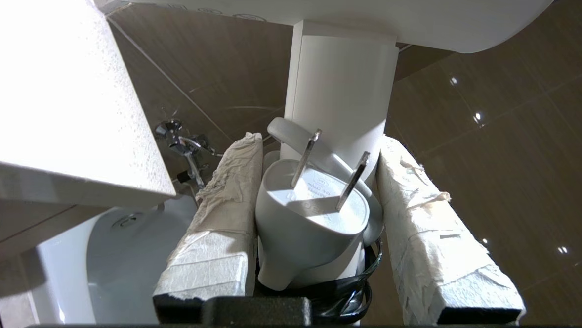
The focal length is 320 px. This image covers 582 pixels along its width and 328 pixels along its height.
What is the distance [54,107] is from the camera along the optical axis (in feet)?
0.80

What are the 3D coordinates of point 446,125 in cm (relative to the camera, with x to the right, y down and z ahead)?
(60.4, -14.8, 123.4)

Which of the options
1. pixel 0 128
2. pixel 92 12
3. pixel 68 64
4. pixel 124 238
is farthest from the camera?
pixel 124 238

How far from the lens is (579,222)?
1.13 metres

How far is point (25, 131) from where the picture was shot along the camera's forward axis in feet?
0.67

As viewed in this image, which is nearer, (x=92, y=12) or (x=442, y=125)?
(x=92, y=12)

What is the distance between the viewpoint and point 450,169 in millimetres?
1207

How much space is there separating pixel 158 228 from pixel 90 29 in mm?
733

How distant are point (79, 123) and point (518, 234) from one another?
136.8cm

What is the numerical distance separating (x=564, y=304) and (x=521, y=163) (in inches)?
20.02

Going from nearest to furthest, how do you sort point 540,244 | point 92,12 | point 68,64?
point 68,64 < point 92,12 < point 540,244

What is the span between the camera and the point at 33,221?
32.8 centimetres

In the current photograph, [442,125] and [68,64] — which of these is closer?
[68,64]

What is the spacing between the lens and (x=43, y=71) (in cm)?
24.7

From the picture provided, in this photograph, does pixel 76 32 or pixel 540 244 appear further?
pixel 540 244

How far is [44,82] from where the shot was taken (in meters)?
0.24

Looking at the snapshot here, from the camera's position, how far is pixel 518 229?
115.1 cm

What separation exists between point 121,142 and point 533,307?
1.38 meters

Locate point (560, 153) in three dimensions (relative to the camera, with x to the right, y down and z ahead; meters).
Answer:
(1.011, -0.041, 1.181)

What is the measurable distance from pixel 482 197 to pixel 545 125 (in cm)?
37.5

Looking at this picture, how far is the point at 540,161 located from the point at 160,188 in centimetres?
135.8

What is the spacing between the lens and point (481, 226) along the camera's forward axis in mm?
1164

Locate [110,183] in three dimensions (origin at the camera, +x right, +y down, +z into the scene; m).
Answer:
(-0.156, 0.017, 0.275)
